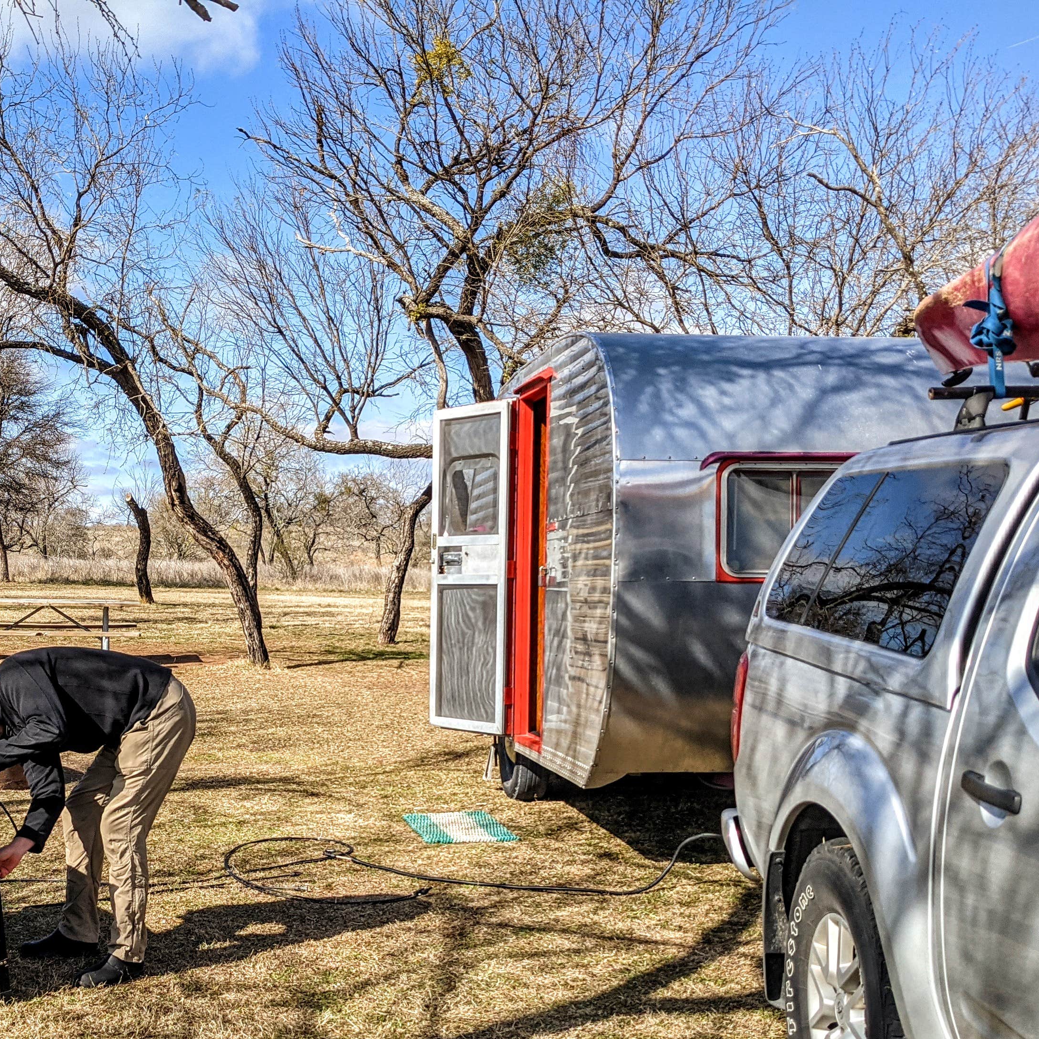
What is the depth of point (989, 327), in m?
3.766
